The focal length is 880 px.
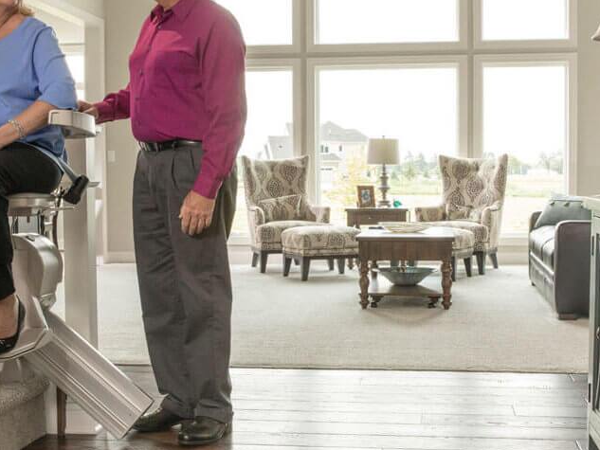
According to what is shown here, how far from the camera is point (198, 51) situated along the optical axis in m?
2.76

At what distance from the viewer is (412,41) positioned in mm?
8851

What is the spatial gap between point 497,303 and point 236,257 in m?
3.67

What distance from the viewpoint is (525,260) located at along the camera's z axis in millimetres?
8639

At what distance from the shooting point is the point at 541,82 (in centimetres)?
870

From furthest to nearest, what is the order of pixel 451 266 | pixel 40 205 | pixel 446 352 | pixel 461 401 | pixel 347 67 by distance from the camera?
1. pixel 347 67
2. pixel 451 266
3. pixel 446 352
4. pixel 461 401
5. pixel 40 205

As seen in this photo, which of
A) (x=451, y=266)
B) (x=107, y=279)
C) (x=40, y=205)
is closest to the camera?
(x=40, y=205)

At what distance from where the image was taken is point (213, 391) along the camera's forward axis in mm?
2894

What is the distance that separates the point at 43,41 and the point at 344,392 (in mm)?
1839

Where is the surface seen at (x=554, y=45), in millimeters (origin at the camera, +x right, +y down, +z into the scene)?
(2497, -1770, 8580)

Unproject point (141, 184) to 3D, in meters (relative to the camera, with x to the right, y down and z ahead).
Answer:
(-0.52, -0.13, 2.90)

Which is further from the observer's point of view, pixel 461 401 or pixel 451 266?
pixel 451 266

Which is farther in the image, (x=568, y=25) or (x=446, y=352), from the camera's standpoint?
(x=568, y=25)

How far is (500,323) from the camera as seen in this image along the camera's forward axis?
204 inches

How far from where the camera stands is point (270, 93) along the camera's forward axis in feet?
29.8

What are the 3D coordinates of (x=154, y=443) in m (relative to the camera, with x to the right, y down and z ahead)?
(-0.47, 0.70, 2.86)

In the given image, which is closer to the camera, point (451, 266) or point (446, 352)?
point (446, 352)

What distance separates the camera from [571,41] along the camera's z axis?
854 cm

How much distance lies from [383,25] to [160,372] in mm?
6612

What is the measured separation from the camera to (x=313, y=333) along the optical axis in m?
4.89

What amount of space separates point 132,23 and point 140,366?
19.0 feet

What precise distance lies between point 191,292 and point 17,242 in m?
0.55

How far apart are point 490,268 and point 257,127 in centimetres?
282
